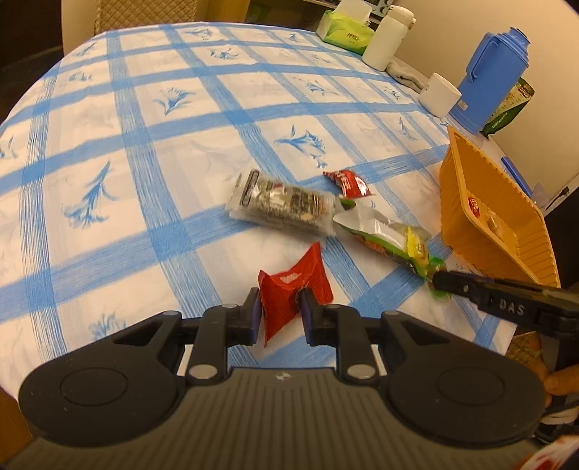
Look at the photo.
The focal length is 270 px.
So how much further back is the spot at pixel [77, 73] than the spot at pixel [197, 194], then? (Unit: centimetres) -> 4.3 cm.
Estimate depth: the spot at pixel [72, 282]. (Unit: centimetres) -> 14.1 cm.
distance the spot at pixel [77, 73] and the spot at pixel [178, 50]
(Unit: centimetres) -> 16.7 cm.
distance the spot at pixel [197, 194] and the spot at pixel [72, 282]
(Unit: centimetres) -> 12.1 cm.
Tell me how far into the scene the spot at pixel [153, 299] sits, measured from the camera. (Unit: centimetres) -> 15.7 cm.
